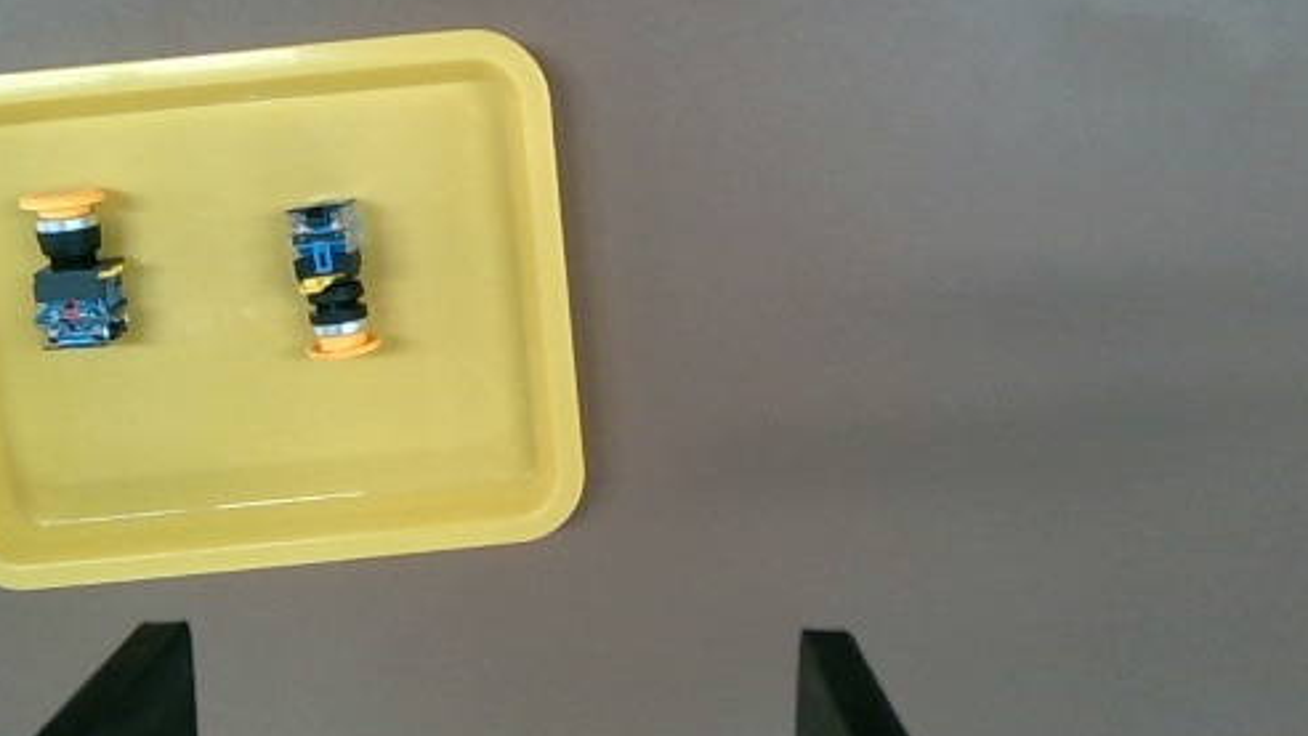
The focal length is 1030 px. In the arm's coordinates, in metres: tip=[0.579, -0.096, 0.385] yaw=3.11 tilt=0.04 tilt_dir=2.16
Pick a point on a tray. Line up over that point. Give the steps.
Tray: at (227, 421)
Spot straight below the gripper: (528, 288)
Gap right in the image ~ -0.165 m
Gap up in the image ~ -0.072 m
Image right, in the arm's axes = (cos(yaw), sin(yaw)) = (cos(3.11), sin(3.11)) = (-1.000, 0.032)
Image up, in the arm's axes = (-sin(yaw), cos(yaw)) = (-0.032, -1.000)
Move = gap right * image right + gap up * image up = -0.165 * (-1.000, 0.032) + (-0.072) * (-0.032, -1.000) = (0.167, 0.067) m
Target = tip + move = (0.579, -0.096) + (0.167, 0.067) = (0.746, -0.029) m
Length of the move = sqrt(0.167**2 + 0.067**2) = 0.180 m
Lined up already (within 0.02 m)? 0.180 >= 0.02, so no
